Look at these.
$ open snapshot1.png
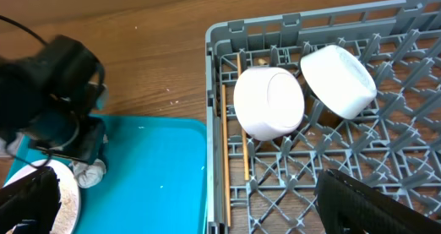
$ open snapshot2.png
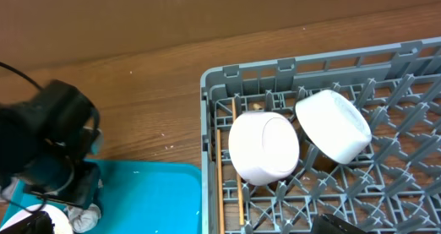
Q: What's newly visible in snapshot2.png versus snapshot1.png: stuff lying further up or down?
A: up
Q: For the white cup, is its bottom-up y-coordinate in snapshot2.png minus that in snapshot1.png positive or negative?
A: negative
